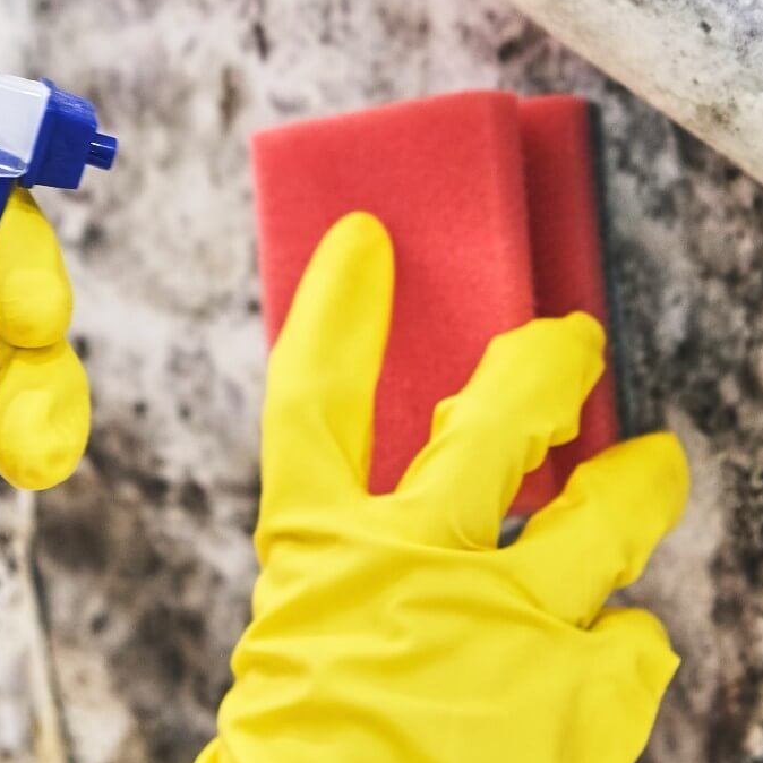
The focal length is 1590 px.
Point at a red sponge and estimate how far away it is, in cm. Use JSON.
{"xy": [446, 240], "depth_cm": 39.0}
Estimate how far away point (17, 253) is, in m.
0.297
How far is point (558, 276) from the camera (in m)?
0.404
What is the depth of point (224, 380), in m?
0.455
